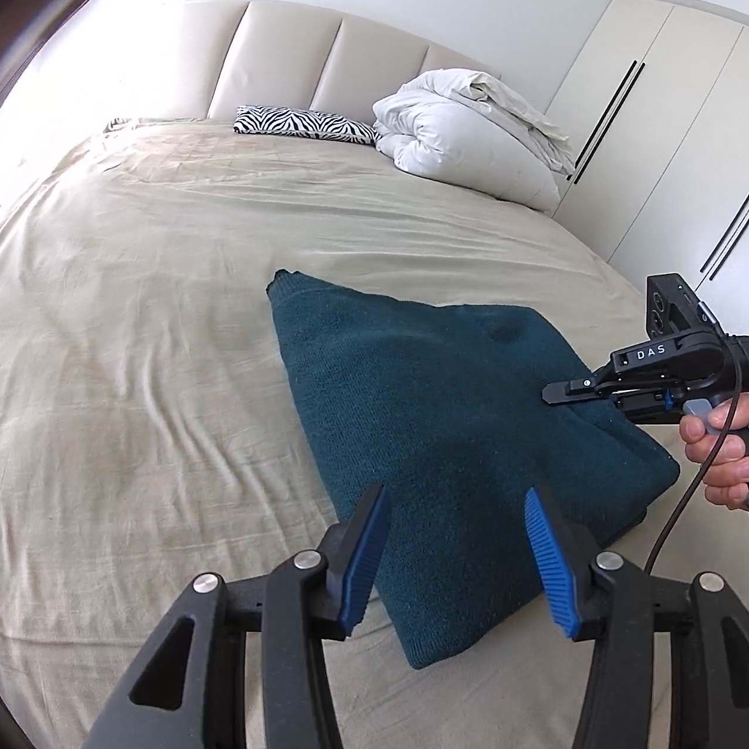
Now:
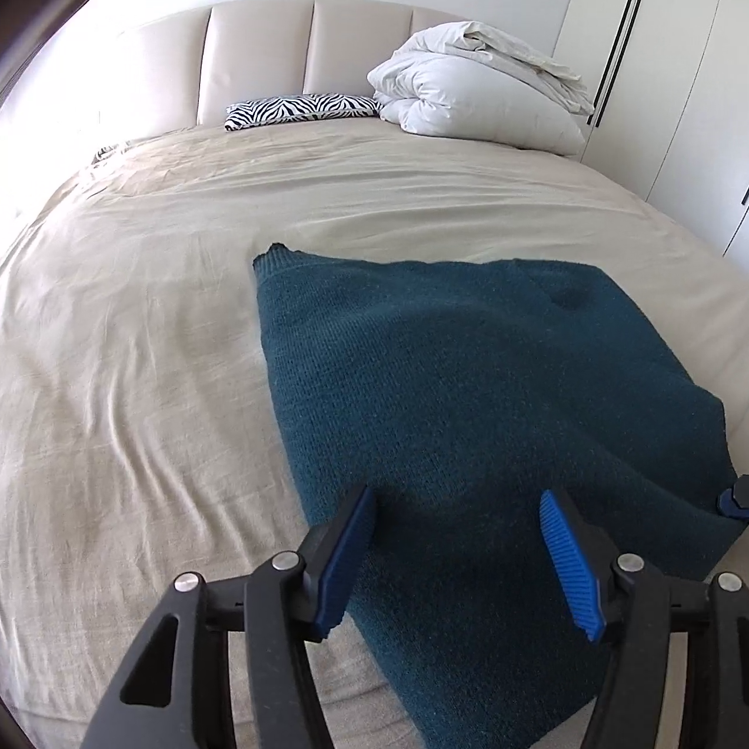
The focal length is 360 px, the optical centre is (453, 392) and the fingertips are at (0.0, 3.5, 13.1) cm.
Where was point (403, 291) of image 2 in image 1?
[385, 320]
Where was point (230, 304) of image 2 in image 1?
[252, 313]
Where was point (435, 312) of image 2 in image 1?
[410, 341]
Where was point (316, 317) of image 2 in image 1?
[323, 334]
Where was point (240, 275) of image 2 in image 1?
[260, 289]
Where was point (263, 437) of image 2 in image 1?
[284, 420]
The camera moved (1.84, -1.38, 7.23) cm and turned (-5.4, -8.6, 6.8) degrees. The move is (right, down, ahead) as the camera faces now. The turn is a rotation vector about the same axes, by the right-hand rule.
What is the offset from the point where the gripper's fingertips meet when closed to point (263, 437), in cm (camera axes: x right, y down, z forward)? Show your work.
In image 1: (284, 420)
Lens distortion: large, but it mostly cancels out here
Corrected for the turn = (284, 420) rotated by (5.4, 8.6, -6.8) degrees = (349, 401)
Parallax in x = 349 − 263 = 86 px
Pixels from centre = 349 − 453 = -104 px
Depth = (focal length × move right − pixels from centre × move ahead) ÷ parallax = (360 × 1.84 − (-104) × 7.23) ÷ 86 = (662.4 − (-751.92)) ÷ 86 = 1414.32 ÷ 86 = 16.4 cm
Right of the camera ≈ -9.7 cm
Down from the camera ≈ 2.3 cm
From the fingertips = (right, down, depth) − fingertips = (-9.7, 2.3, 16.4) − (0.0, 3.5, 13.1) = (-9.7, -1.2, 3.3) cm
Between the fingers? no
